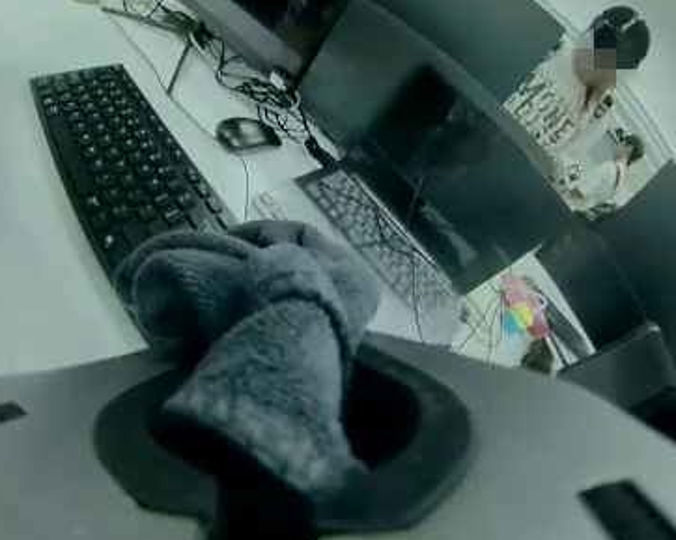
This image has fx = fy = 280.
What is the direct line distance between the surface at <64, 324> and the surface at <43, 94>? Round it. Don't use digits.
twenty-five centimetres
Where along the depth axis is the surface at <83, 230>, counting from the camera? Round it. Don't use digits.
eighteen centimetres
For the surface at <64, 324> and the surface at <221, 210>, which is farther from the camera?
the surface at <221, 210>
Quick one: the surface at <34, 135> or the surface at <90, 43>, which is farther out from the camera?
the surface at <90, 43>
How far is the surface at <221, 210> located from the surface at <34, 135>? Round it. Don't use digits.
twenty-two centimetres
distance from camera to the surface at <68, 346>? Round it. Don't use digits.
fifteen centimetres
